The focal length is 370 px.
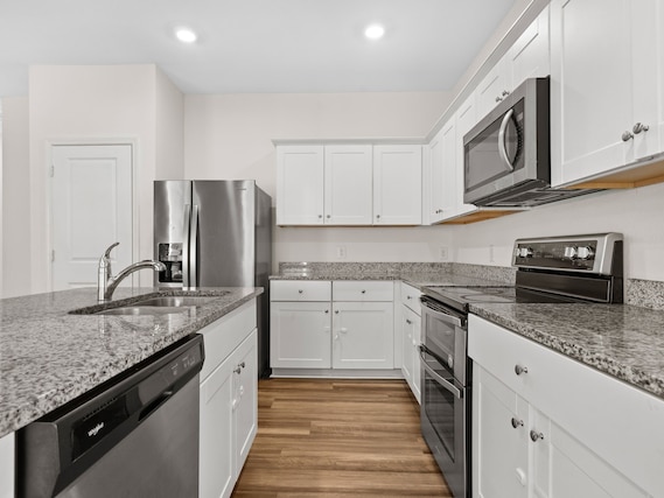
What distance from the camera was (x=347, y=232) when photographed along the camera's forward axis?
384cm

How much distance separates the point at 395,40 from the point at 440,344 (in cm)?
233

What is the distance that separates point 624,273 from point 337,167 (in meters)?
2.37

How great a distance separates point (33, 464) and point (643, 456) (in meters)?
0.99

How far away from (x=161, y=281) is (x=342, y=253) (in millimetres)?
1728

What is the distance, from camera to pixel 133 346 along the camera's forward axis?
0.78m

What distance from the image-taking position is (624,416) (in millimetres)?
720

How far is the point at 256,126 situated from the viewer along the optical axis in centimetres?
386

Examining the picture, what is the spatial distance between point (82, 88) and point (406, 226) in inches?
128

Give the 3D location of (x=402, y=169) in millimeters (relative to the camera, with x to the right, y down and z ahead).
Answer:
(642, -733, 3482)

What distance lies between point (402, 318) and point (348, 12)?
2.35 metres

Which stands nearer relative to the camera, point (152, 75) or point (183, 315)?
point (183, 315)

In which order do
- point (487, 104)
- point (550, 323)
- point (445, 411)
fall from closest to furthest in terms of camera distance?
point (550, 323)
point (445, 411)
point (487, 104)

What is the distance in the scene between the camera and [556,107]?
1.49 m

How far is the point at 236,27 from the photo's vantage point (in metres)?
2.72

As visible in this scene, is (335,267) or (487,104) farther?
(335,267)

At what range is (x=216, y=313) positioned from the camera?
128cm

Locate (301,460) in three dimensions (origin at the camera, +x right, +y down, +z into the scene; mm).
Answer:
(-165, 1131, 1994)

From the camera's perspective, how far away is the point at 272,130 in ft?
12.6

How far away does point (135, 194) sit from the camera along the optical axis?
3.24 metres

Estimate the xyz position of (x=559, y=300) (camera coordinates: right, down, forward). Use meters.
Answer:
(0.98, 0.22, 1.65)

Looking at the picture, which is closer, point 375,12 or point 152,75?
point 375,12

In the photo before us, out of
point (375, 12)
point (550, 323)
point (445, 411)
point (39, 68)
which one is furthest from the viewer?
point (39, 68)
